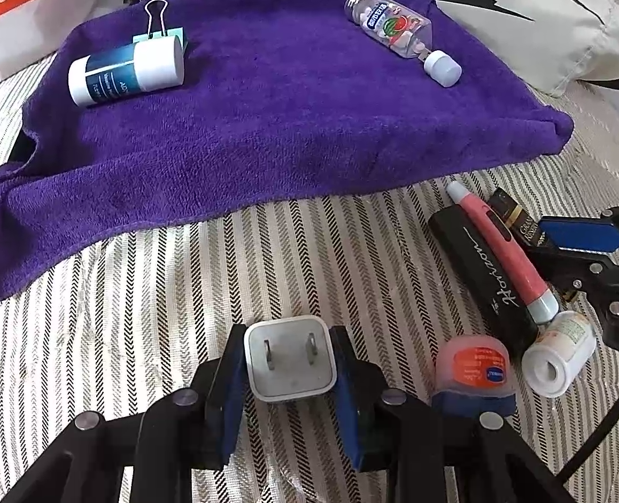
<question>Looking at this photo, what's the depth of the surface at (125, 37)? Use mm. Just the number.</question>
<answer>199</answer>
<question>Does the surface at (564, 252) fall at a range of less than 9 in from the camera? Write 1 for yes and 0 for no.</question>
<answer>1</answer>
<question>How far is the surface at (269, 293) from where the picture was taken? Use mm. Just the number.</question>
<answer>134</answer>
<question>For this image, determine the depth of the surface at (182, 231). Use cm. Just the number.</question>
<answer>14</answer>
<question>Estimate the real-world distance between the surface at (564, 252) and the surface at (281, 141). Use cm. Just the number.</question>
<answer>15</answer>
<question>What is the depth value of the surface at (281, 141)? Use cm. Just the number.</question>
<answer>13</answer>
